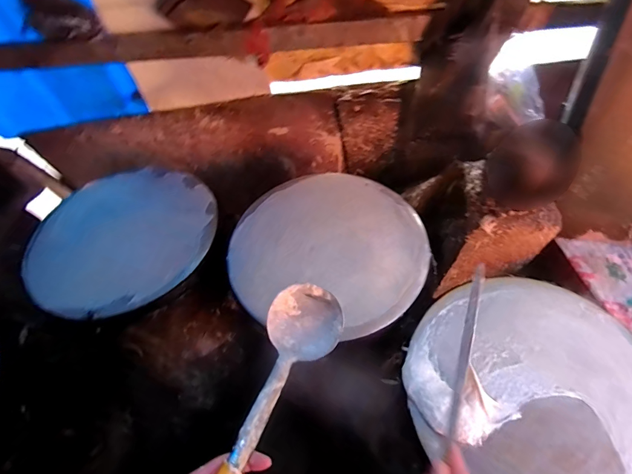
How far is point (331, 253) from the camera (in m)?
0.69
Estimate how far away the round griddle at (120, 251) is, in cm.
74.5
